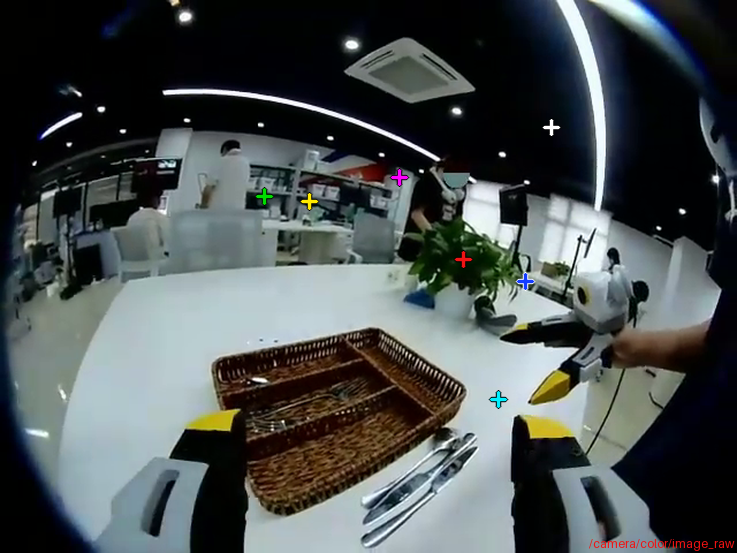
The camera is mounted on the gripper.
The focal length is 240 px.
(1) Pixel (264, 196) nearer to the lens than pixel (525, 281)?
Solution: no
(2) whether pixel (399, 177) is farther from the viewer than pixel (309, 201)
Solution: yes
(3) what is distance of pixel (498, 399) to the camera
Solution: 0.42 meters
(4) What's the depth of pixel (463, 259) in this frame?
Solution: 0.67 meters
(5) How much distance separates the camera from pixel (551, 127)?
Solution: 2.02 meters
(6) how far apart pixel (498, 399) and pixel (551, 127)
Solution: 3.55 meters
